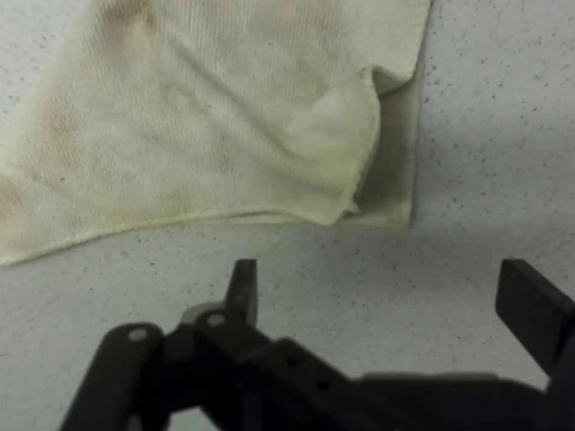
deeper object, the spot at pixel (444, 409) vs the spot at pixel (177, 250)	The spot at pixel (177, 250).
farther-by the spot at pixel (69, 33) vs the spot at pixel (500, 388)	131 mm.
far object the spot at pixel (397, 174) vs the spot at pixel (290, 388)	The spot at pixel (397, 174).
